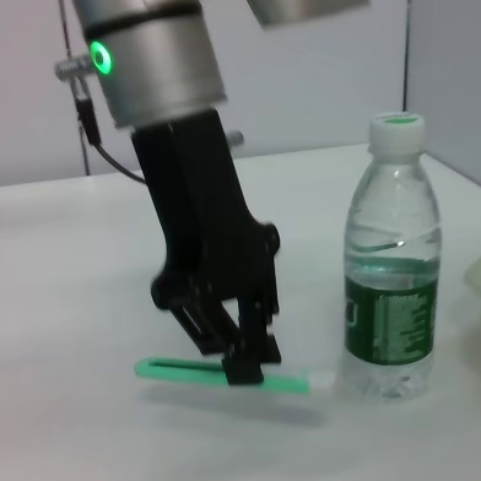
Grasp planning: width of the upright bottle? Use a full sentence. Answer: Width-wise, the upright bottle comes in at 5.8 cm.
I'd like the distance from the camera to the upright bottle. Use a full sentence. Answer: The distance between the lens and the upright bottle is 43.5 cm.
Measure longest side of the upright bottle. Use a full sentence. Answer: At its longest, the upright bottle measures roughly 18.0 cm.
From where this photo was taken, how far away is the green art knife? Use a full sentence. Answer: Seen from the camera, the green art knife lies at a depth of 43.3 cm.
